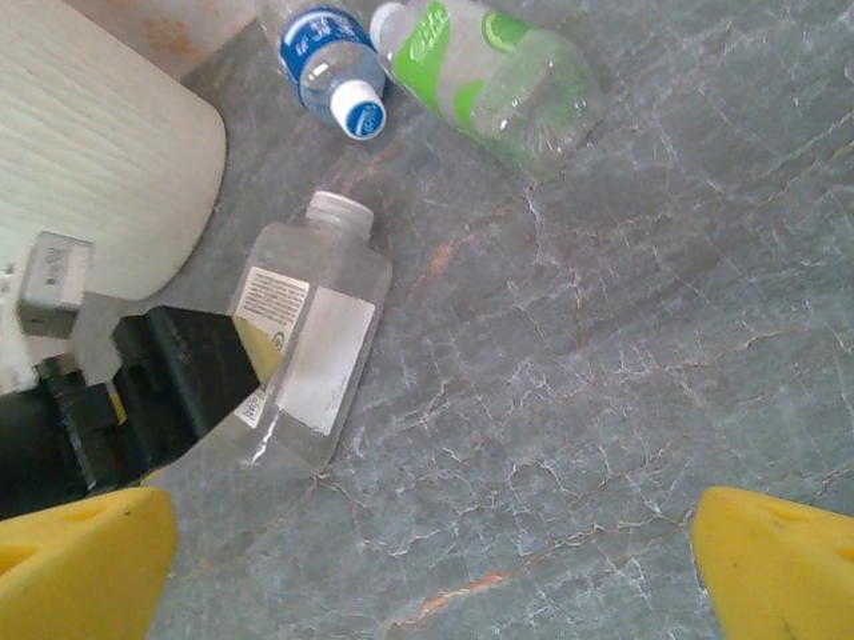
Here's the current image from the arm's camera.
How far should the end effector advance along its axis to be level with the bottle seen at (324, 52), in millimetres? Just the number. 294
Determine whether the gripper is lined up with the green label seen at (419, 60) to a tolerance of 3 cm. nope
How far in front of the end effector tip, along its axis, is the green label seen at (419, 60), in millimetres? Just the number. 229
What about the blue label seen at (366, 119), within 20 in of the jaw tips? yep
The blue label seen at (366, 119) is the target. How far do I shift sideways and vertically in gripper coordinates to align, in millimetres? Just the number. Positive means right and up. [-42, 40]
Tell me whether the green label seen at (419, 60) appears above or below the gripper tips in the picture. above
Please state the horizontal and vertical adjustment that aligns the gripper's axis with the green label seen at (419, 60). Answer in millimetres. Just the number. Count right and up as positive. [-7, 74]
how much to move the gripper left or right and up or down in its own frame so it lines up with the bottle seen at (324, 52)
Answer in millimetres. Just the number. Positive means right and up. [-67, 79]
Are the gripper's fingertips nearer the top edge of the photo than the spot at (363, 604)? yep
